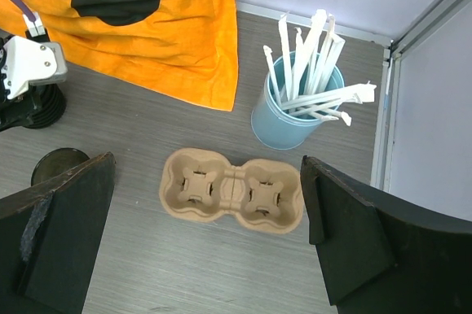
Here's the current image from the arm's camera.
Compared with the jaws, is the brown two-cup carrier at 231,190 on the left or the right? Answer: Looks like right.
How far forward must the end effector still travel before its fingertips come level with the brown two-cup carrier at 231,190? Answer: Approximately 14.5 cm.
